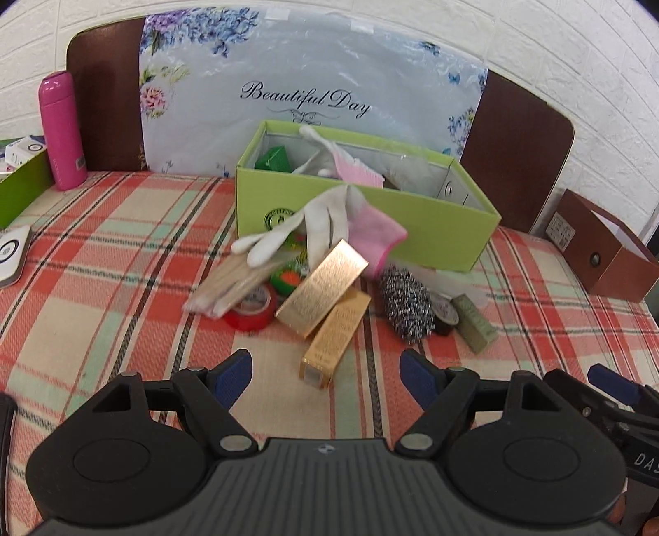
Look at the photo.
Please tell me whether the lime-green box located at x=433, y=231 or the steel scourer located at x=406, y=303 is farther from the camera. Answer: The lime-green box
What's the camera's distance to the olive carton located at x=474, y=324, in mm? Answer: Approximately 268 mm
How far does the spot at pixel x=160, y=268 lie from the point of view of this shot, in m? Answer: Approximately 0.270 m
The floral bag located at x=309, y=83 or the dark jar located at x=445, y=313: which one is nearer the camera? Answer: The dark jar
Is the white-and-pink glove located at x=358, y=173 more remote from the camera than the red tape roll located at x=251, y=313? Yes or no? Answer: Yes
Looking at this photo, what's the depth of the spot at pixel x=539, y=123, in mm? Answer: Approximately 352 mm
